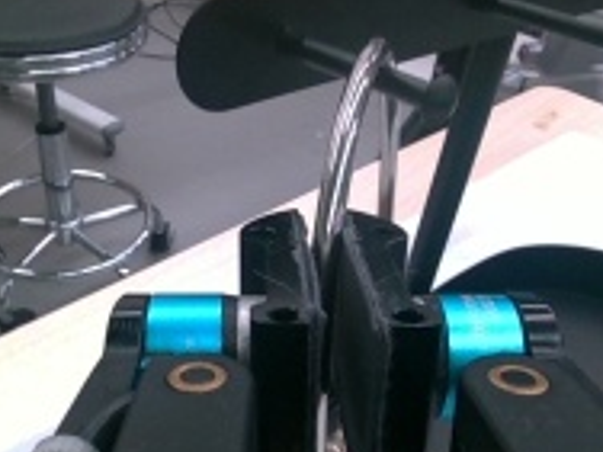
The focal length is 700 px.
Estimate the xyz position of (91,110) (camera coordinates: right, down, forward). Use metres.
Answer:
(-0.521, -0.284, 1.699)

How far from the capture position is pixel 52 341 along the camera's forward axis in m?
0.328

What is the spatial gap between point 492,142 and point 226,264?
0.256m

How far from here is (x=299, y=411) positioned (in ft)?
0.275

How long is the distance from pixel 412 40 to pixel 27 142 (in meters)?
1.628

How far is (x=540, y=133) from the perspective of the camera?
0.574m

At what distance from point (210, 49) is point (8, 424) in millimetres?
209

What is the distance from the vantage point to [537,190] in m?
0.480

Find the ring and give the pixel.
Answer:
[351,123]

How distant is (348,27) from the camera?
15.7cm

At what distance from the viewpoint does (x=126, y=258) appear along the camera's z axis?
4.233ft

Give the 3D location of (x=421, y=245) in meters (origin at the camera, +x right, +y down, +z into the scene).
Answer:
(0.044, 0.007, 0.262)

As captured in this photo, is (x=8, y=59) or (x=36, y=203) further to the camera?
(x=36, y=203)

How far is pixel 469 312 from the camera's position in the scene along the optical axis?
0.289 feet

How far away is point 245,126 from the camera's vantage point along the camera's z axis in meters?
1.837

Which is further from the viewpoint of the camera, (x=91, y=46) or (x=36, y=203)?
(x=36, y=203)

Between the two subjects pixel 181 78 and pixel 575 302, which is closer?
pixel 181 78

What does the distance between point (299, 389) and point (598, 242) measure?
397 mm
